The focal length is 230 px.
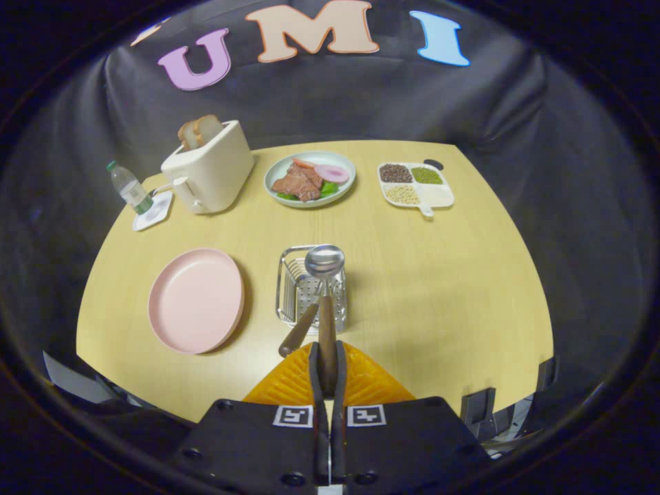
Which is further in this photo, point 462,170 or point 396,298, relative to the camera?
point 462,170

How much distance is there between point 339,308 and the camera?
0.313 metres

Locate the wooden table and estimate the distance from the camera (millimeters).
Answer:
(435,289), 328 millimeters

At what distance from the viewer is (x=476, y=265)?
1.133 feet

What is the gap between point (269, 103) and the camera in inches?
22.68

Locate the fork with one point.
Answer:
[298, 331]

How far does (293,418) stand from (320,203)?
16.23 inches

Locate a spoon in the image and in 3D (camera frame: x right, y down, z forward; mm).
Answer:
[325,302], at (-4, 55, 190)

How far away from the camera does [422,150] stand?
1.929ft

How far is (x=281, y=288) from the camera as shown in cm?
35.0

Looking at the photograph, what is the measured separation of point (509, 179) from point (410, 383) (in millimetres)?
818

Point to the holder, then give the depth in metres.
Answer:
[291, 289], 0.298 metres

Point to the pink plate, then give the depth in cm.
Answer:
[196,300], 33.7 cm

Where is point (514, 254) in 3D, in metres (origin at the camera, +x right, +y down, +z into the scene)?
(0.380, 0.012, 0.349)

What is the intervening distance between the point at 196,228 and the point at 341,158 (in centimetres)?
39.7

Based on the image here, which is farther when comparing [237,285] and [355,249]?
[355,249]

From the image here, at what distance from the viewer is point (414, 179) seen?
18.30 inches

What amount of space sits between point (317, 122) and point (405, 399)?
31.73 inches

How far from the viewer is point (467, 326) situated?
28.2 cm

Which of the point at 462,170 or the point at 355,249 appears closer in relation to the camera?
the point at 355,249

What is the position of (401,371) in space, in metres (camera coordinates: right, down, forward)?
(0.099, 0.193, 0.253)

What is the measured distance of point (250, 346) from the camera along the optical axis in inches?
11.49
